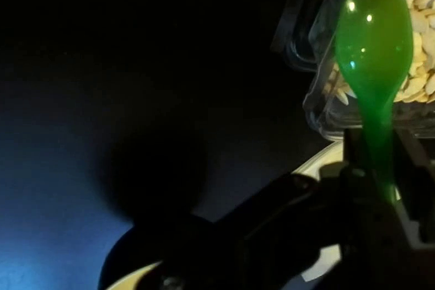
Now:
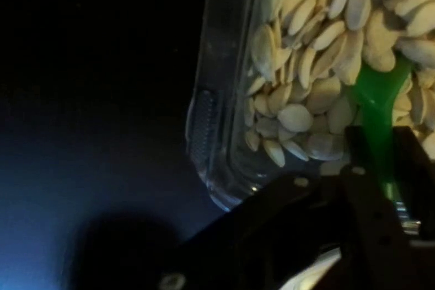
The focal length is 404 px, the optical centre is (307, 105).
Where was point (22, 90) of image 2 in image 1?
[124, 13]
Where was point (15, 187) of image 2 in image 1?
[99, 107]
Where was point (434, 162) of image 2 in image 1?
on the gripper
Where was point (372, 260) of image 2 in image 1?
on the gripper
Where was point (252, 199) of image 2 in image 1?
on the gripper
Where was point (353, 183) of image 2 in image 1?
on the gripper
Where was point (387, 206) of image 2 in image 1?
on the gripper
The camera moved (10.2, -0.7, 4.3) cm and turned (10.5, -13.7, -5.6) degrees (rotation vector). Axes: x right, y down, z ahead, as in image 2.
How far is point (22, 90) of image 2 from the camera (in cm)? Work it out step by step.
Same point in image 1: (124, 13)
Lens distortion: small
Without the rotation = (124, 13) rotated by (-10.5, 13.7, 5.6) degrees = (239, 81)
Parallax in x = 239 - 22 = 217 px
Pixels from centre = 239 - 307 = -68 px
Depth = (focal length × move right - pixels from centre × move ahead) / parallax = (404 × 10.2 - (-68) × 4.3) / 217 = (4120.8 - (-292.4)) / 217 = 4413.2 / 217 = 20.3 cm
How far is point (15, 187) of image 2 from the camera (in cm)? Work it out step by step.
Same point in image 1: (99, 107)
Lens distortion: small
Without the rotation = (99, 107) rotated by (-10.5, 13.7, 5.6) degrees = (205, 164)
Parallax in x = 205 - 15 = 190 px
Pixels from centre = 205 - 307 = -102 px
Depth = (focal length × move right - pixels from centre × move ahead) / parallax = (404 × 10.2 - (-102) × 4.3) / 190 = (4120.8 - (-438.6)) / 190 = 4559.4 / 190 = 24.0 cm
